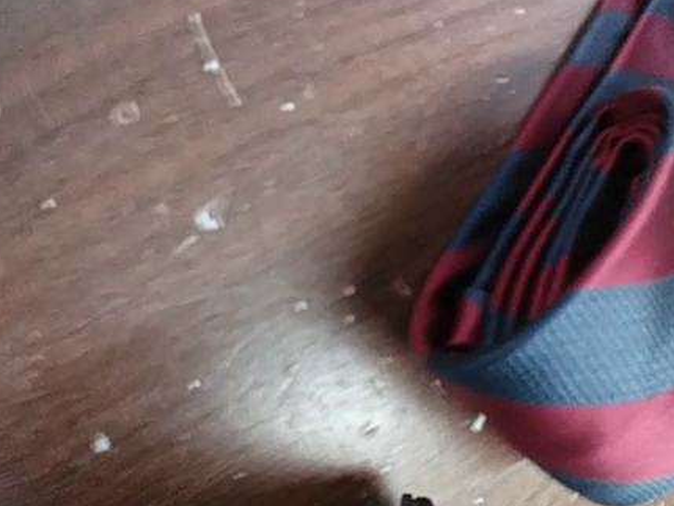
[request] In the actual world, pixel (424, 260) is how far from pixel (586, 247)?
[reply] The 3D distance between pixel (424, 260) and pixel (586, 247) comes to 0.031 metres.
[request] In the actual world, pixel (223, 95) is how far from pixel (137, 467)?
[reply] The 3D distance between pixel (223, 95) and pixel (137, 467) comes to 0.063 metres.
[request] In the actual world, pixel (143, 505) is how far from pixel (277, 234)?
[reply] The 3D distance between pixel (143, 505) and pixel (277, 234) comes to 0.051 metres.
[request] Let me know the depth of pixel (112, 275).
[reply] Pixel (112, 275) has a depth from the camera of 0.077 metres.
